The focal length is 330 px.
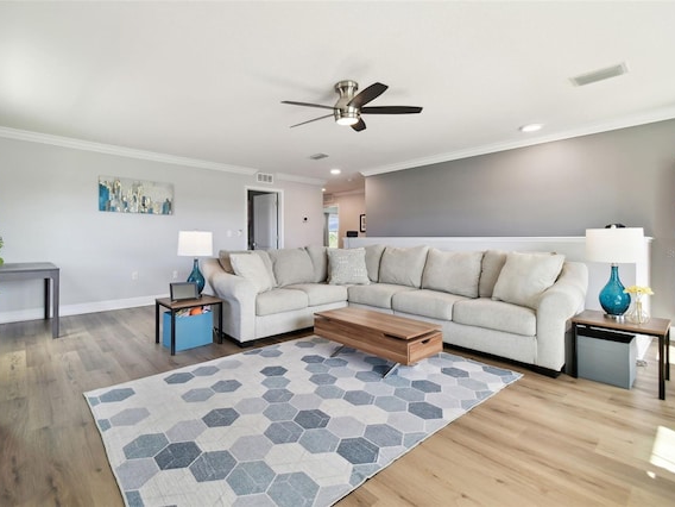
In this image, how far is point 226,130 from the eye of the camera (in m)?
4.04

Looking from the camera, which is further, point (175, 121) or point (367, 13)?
point (175, 121)

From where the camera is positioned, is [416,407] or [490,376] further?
[490,376]

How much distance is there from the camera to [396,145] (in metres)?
4.78

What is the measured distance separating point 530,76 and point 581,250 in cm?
194

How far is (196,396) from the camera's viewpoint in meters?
2.25

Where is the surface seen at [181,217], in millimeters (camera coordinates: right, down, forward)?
(-2641, -612, 5549)

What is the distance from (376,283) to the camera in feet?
14.3

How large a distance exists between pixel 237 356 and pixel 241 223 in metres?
3.80

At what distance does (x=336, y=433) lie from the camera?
6.09ft

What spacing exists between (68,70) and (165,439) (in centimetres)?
283

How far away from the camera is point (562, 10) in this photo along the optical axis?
1965mm

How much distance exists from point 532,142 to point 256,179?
468cm

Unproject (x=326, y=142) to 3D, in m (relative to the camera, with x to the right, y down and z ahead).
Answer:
(-0.16, -1.54, 4.61)

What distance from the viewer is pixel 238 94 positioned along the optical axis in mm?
3027

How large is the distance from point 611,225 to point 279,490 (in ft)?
13.2

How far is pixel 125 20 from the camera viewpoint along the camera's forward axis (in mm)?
1993

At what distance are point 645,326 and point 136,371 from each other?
3872 millimetres

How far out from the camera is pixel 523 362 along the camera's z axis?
283 cm

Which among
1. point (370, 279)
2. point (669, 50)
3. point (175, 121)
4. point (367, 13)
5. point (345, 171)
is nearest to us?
point (367, 13)

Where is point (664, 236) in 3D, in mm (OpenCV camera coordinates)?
(3455, -183, 3618)

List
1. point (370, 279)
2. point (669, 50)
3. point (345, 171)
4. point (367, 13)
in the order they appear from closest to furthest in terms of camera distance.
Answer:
point (367, 13), point (669, 50), point (370, 279), point (345, 171)

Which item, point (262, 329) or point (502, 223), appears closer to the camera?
point (262, 329)
